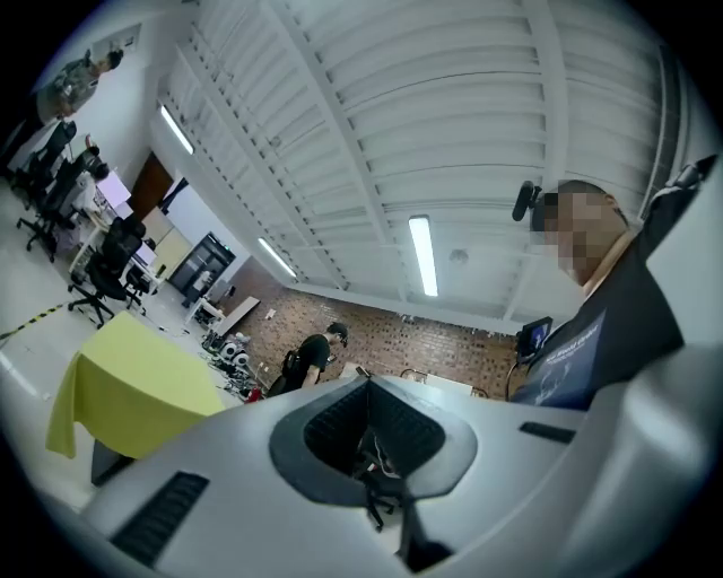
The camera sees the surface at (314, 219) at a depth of 269 cm.
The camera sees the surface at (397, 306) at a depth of 316 cm.
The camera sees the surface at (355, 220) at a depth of 236 cm.
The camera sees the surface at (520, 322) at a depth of 209 cm.
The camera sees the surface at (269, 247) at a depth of 330 cm.
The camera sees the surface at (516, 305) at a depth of 192 cm.
